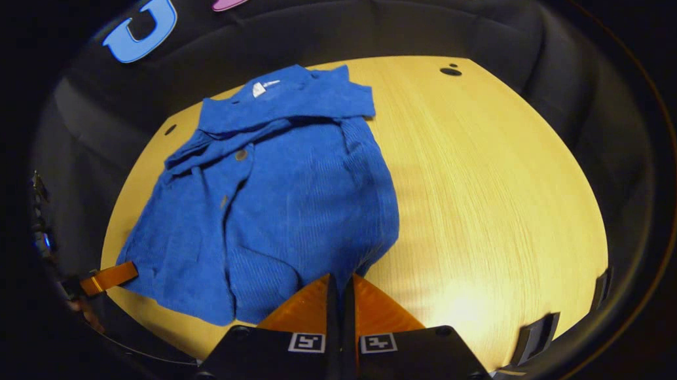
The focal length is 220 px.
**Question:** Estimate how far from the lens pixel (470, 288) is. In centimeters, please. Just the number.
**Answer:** 15.2

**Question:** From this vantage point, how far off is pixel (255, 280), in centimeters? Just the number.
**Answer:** 17.2

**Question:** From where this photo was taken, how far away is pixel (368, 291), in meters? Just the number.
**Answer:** 0.115

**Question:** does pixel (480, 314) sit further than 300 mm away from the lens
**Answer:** No.

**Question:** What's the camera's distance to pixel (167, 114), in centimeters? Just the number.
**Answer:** 55.9

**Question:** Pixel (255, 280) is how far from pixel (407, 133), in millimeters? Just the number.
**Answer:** 285

